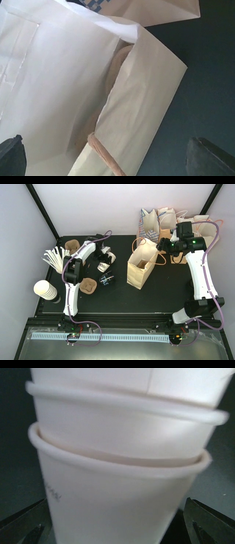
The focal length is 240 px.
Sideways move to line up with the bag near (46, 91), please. 69 mm left, more or less.
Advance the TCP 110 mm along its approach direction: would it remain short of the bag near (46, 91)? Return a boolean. True
